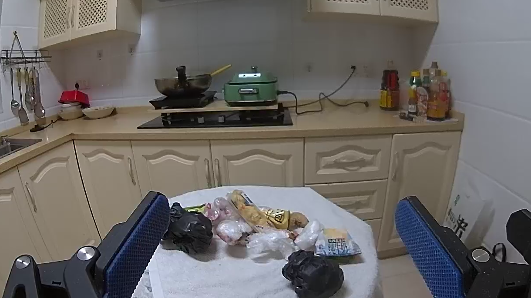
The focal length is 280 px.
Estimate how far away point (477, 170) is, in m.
1.009
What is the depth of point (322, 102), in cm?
168.0
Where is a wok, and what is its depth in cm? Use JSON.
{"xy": [182, 86], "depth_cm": 126.5}
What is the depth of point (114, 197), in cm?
123.0
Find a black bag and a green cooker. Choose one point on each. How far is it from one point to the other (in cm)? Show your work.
Black bag: pixel (315, 276), depth ≈ 37.8 cm
Green cooker: pixel (247, 88), depth ≈ 121.4 cm
Offset across the image ≈ 42.6 cm
Depth offset = 121.4 − 37.8 = 83.6 cm
Straight-line distance = √(offset across the image² + depth offset²) = √(42.6² + 83.6²) = 93.8 cm
